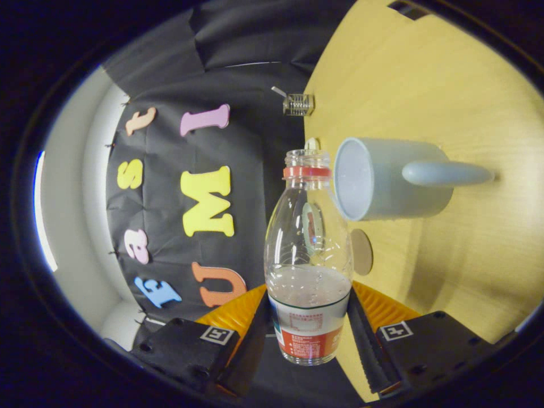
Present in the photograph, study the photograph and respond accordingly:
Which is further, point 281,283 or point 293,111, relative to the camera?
point 293,111

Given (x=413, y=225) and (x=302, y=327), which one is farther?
(x=413, y=225)

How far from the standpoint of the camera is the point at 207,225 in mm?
855

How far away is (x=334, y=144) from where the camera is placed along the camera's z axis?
466 millimetres

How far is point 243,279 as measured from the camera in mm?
851

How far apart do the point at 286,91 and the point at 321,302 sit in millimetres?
1014

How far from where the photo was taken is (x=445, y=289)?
116mm

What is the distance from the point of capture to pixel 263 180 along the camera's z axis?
81.5 centimetres

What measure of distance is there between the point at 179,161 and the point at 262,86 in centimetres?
61.0

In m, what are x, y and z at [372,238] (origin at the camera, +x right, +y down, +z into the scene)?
(0.181, 0.073, 0.299)

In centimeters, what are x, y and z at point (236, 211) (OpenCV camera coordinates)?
(-16.2, 3.8, 83.5)

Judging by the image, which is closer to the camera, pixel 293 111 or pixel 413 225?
pixel 413 225

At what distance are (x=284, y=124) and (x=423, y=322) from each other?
35.47 inches

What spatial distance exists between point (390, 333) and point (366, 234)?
0.298 meters

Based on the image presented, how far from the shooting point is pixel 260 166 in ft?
2.675

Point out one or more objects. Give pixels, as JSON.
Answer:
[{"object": "pale blue cup", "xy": [391, 181]}, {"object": "wooden table", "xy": [481, 102]}, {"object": "clear bottle", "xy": [307, 266]}]

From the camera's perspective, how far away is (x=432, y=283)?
0.141 m

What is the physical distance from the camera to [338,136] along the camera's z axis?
43.6cm
